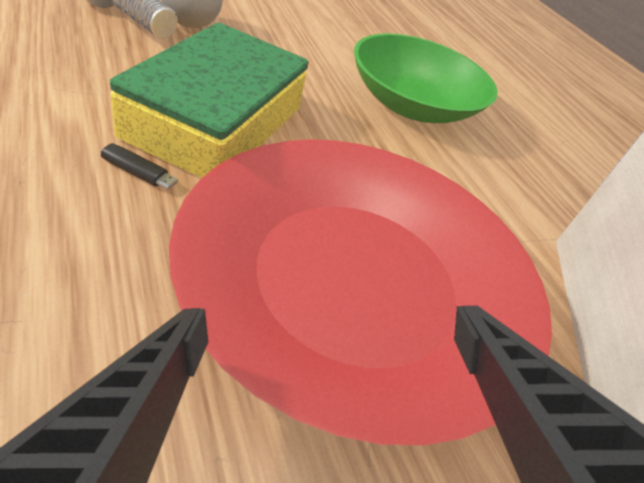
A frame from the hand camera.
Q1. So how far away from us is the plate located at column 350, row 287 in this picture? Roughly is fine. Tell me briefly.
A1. Depth: 213mm.

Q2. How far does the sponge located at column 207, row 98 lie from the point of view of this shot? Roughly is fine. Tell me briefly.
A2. Depth: 236mm.

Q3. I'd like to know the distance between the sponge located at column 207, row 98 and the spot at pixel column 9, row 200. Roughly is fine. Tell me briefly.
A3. Approximately 97mm.

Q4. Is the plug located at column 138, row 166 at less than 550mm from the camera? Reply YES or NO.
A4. YES.

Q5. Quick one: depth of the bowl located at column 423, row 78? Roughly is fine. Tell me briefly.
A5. Approximately 369mm.

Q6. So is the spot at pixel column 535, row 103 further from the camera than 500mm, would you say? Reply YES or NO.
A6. NO.

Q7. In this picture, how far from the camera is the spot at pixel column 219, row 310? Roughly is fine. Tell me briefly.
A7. Estimated at 178mm.

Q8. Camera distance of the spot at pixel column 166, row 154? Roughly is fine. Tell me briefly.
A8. 244mm.

